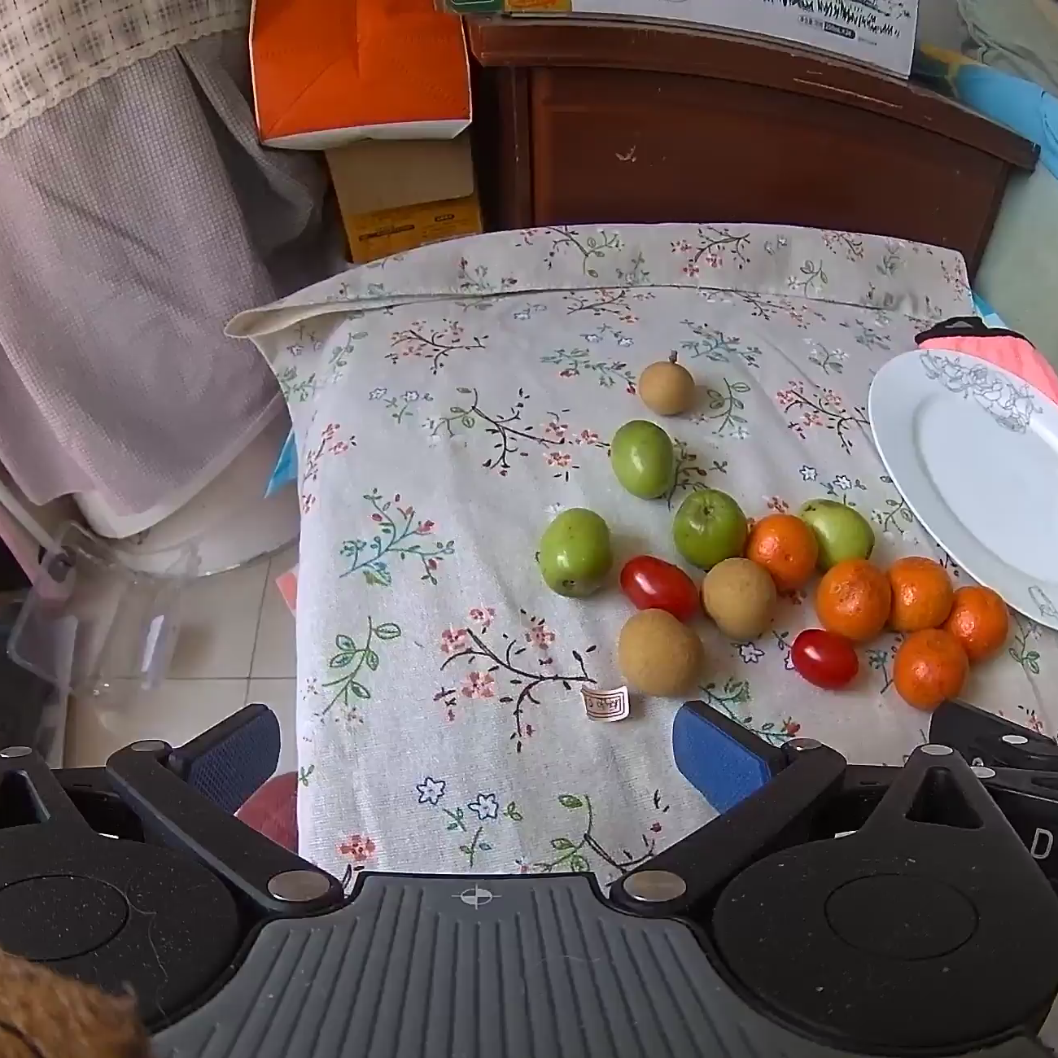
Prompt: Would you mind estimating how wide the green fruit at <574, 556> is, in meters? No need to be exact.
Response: 0.03

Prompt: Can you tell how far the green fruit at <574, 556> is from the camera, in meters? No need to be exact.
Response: 0.21

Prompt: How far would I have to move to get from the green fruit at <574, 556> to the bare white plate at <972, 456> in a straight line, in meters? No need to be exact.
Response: 0.25

